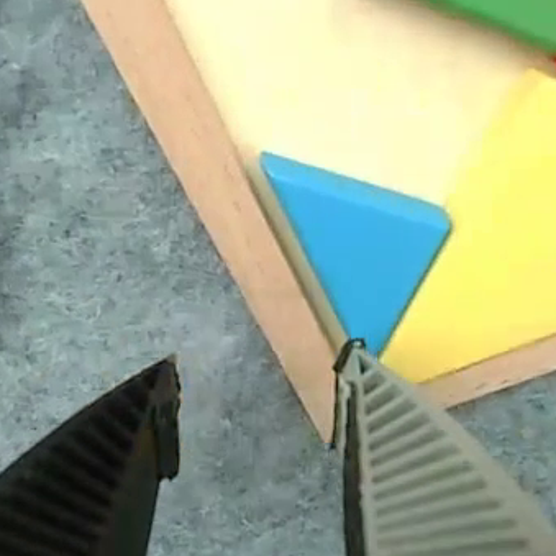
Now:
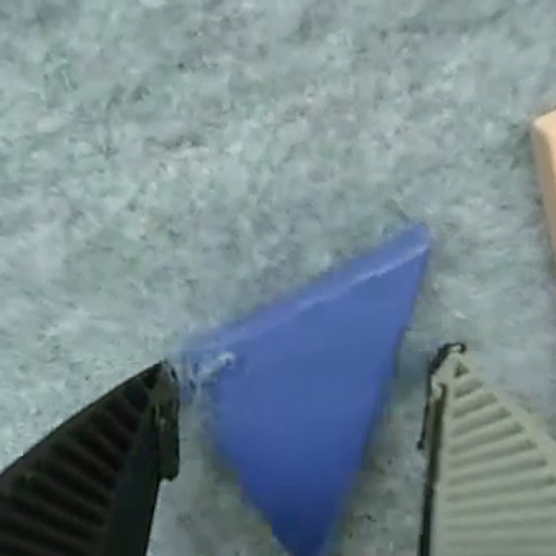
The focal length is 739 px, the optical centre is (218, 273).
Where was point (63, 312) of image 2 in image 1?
out of view
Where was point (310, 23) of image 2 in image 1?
out of view
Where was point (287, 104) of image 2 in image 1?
out of view
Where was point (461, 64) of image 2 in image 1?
out of view
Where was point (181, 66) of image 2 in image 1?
out of view
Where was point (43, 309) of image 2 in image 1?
out of view
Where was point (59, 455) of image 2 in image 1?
on the gripper
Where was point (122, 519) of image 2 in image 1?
on the gripper
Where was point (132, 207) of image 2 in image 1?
out of view
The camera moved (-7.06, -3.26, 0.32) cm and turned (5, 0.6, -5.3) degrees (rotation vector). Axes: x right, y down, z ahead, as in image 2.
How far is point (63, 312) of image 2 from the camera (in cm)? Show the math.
In image 1: out of view, so can't triangulate
Estimated depth: about 12.3 cm
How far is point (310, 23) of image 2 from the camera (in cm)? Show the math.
In image 1: out of view, so can't triangulate
Estimated depth: about 10.3 cm
